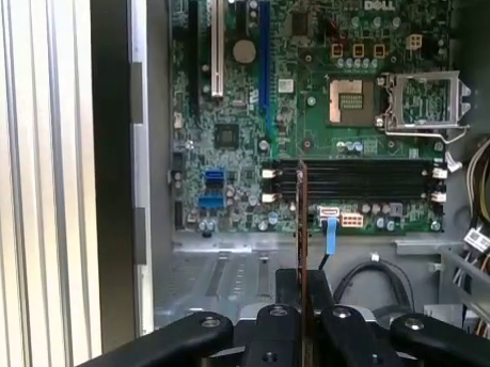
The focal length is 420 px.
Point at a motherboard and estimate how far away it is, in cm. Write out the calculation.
Pixel: (295, 69)
Opposite edges: (173, 96), (453, 96)
Size in pixels = 453 - 173 = 280 px
True size ≈ 24.0 cm
Depth = focal length * true size / size in pixels = 420 * 24.0 / 280 = 36.0 cm
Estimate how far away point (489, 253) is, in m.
0.35
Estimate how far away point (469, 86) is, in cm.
35.1
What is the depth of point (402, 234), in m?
0.39
